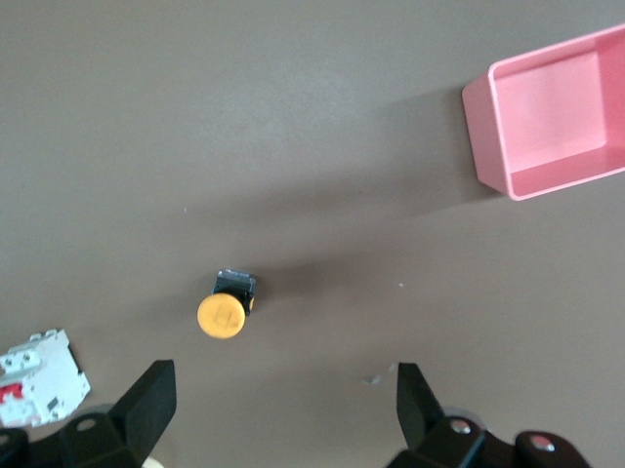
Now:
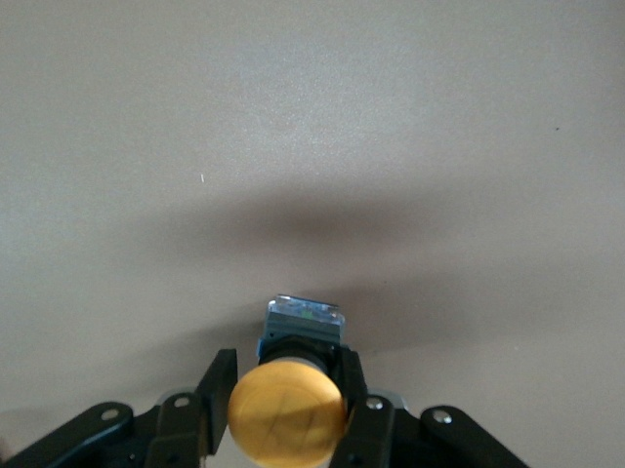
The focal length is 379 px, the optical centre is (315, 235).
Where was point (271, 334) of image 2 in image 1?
[218, 286]
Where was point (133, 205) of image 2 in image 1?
[149, 222]
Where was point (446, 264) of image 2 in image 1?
[308, 255]
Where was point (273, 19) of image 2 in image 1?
[222, 134]
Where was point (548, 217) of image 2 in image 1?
[358, 234]
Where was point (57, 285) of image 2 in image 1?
[108, 261]
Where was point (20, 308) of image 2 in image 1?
[87, 273]
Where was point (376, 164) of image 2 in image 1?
[272, 205]
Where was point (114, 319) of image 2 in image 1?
[138, 280]
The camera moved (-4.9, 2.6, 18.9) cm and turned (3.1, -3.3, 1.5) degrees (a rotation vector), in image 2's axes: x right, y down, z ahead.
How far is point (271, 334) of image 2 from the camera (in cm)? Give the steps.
In image 1: (218, 286)
Lens distortion: small
Without the rotation = (218, 286) rotated by (-3.1, 3.3, -1.5) degrees = (242, 308)
Parallax in x = 242 - 271 = -29 px
Pixels from centre = 242 - 315 = -73 px
Depth = (focal length × move right - pixels from centre × move ahead) / parallax = (379 × (-4.9) - (-73) × 18.9) / (-29) = (-1857.1 - (-1379.7)) / (-29) = -477.4 / (-29) = 16.5 cm
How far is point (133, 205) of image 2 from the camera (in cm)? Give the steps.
In image 1: (149, 222)
Lens distortion: small
Without the rotation = (149, 222) rotated by (-3.1, 3.3, -1.5) degrees = (174, 247)
Parallax in y = 247 - 205 = 42 px
Pixels from centre = 247 - 235 = 12 px
Depth = (focal length × move down - pixels from centre × move ahead) / parallax = (379 × 2.6 - 12 × 18.9) / 42 = (985.4 - 226.8) / 42 = 758.6 / 42 = 18.1 cm
